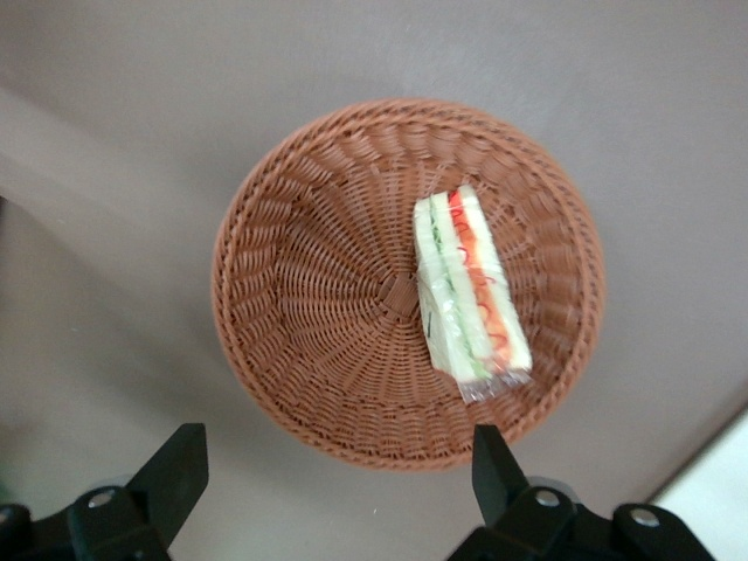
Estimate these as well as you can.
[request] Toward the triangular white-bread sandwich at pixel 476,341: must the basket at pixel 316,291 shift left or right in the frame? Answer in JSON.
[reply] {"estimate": "right"}
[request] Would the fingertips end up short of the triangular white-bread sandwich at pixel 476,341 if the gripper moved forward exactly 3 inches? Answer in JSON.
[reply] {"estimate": true}
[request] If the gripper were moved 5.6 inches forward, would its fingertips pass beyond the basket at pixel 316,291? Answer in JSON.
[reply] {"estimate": false}
